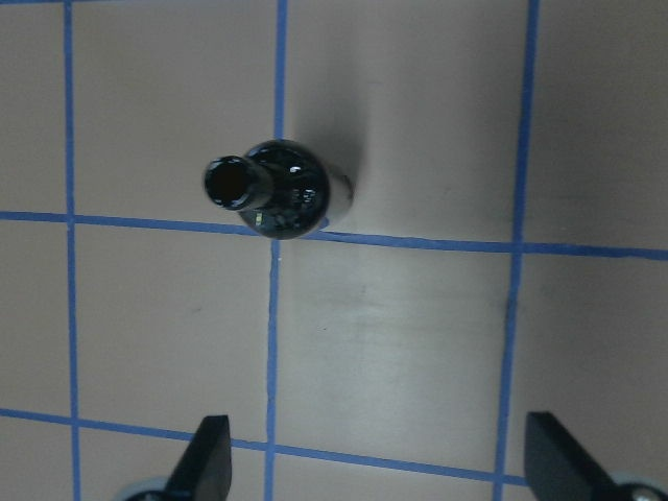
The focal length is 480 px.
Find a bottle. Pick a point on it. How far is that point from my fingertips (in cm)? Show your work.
Where the fingertips would meet: pixel (374, 425), depth ≈ 16.0 cm
Bottle: pixel (284, 192), depth ≈ 29.4 cm
Ahead = object depth − fingertip depth = 29.4 − 16.0 = 13.4 cm
Right of the fingertips ≈ -4.5 cm
Down from the fingertips ≈ -9.3 cm
Total distance = √(ahead² + right² + down²) = √(13.4² + (-4.5)² + (-9.3)²) = 16.9 cm
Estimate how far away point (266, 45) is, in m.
0.49
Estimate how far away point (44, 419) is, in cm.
57.2
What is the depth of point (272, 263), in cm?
50.7
